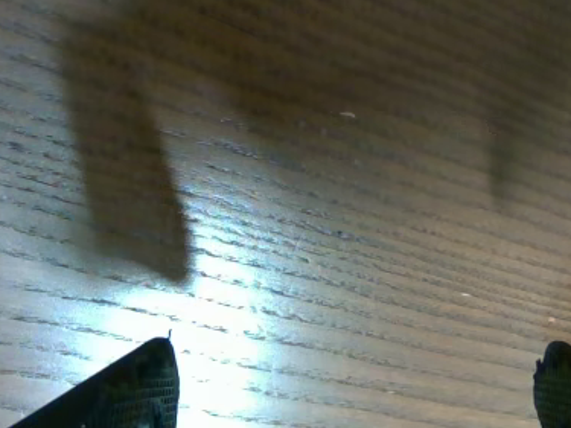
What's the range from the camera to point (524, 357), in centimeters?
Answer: around 13.9 cm
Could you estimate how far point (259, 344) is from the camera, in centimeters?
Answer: around 12.6 cm
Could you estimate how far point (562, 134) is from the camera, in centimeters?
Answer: around 11.2 cm
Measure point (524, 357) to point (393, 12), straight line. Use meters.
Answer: around 0.105 m
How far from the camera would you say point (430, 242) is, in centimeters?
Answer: around 12.0 cm
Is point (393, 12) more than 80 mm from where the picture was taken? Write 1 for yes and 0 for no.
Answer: 1
